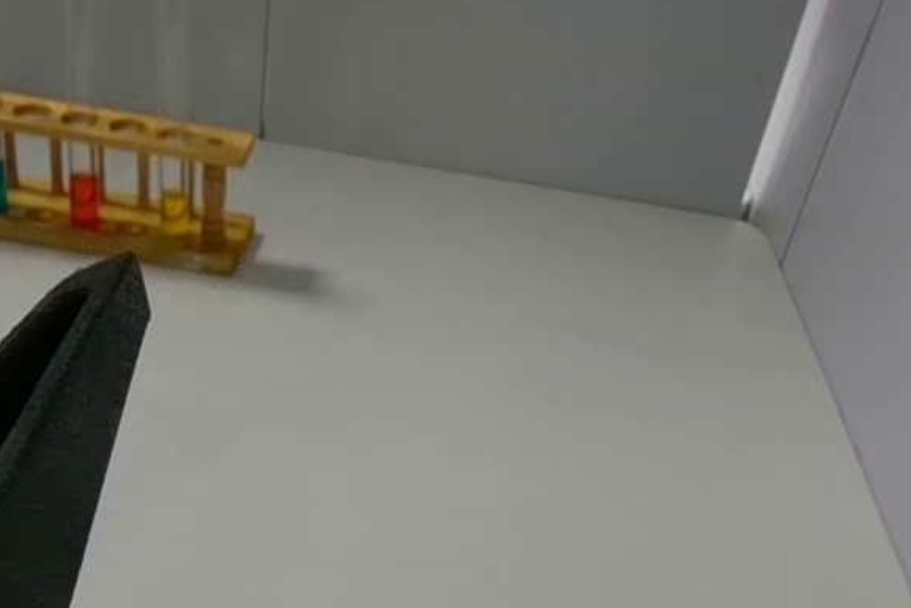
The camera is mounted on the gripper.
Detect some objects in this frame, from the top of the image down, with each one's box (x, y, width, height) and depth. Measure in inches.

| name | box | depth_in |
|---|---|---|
| glass test tube | [66, 143, 35, 85] | 25.5 |
| glass test tube | [154, 154, 40, 81] | 30.4 |

